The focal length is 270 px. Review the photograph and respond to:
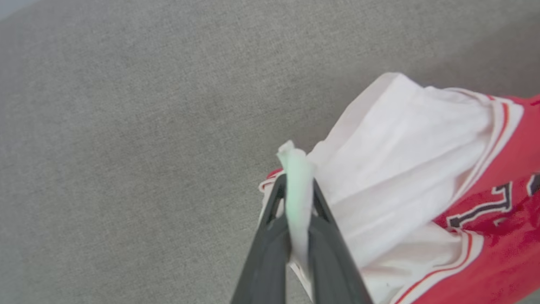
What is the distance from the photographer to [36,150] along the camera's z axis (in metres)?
0.276

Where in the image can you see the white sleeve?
(403, 137)

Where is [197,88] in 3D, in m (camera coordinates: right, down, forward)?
(-0.066, -0.058, 0.249)

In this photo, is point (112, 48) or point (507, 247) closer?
point (507, 247)

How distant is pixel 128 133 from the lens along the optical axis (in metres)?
0.256

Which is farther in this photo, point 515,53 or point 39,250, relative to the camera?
point 39,250

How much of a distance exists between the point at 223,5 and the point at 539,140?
0.300 meters

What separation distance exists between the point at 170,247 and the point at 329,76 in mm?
204

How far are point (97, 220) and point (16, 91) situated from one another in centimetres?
16.6

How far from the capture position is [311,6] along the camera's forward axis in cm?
24.5

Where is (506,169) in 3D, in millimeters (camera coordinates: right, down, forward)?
(187, 14, 190)

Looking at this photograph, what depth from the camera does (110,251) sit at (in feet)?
0.827

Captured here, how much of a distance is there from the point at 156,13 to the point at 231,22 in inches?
3.05

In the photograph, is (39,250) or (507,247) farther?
(39,250)

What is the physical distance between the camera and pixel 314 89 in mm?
233

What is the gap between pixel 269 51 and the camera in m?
0.243

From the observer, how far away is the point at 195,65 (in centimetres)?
25.2

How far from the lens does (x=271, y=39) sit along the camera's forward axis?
24.5 centimetres
